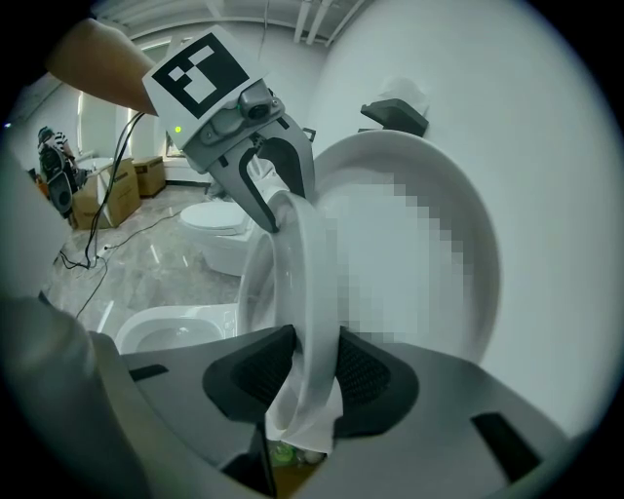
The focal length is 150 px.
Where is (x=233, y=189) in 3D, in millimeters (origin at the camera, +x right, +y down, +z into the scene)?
(-77, -60, 127)

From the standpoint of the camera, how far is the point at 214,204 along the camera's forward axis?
925 mm

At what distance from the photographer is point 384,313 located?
118 millimetres

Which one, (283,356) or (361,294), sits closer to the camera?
(283,356)

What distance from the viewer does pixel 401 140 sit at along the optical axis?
0.092 m

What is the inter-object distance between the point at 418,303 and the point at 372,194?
118 millimetres

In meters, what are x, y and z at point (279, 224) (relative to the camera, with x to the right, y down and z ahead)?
(-0.040, -0.032, 0.175)

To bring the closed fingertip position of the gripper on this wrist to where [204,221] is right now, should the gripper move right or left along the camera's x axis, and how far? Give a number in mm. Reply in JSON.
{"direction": "left", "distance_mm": 638}

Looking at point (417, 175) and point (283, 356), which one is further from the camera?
point (417, 175)

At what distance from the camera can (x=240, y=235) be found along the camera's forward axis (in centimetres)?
84.0

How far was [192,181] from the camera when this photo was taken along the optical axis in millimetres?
1989

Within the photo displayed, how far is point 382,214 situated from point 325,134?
108.4 cm

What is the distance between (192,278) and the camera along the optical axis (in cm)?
89.6

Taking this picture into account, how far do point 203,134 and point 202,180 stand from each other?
9.430 feet

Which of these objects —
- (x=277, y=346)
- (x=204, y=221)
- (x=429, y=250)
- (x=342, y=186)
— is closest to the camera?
(x=277, y=346)

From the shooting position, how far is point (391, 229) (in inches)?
5.08

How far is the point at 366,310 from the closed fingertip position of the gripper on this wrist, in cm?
6.1

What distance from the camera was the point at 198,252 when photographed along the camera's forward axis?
108.1 centimetres

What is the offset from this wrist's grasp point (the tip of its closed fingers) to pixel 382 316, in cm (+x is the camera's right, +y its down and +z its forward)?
(7.1, 0.6, 1.1)

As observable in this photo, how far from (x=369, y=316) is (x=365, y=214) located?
103 mm

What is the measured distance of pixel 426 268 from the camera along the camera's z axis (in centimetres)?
10.6

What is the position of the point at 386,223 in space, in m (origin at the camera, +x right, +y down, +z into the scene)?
(0.073, -0.026, 0.133)

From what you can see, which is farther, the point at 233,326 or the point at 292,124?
the point at 233,326

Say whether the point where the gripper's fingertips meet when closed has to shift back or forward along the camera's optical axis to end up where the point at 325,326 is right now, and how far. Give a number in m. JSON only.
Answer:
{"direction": "back", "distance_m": 0.022}

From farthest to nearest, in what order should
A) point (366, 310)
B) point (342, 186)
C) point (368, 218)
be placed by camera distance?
point (342, 186)
point (368, 218)
point (366, 310)

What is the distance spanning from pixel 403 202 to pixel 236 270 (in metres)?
1.108

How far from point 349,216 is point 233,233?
0.833 m
